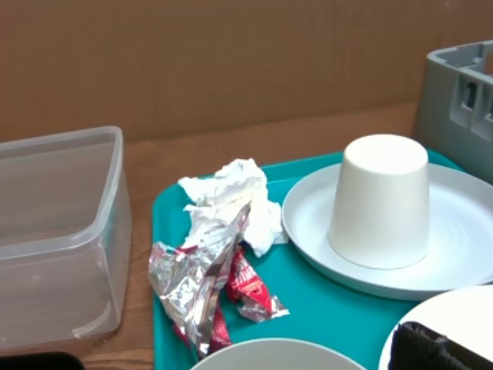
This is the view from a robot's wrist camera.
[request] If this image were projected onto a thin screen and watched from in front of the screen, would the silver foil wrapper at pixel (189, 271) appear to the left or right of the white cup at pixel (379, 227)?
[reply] left
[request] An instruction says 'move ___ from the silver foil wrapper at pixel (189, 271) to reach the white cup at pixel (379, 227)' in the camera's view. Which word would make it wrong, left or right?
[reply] left
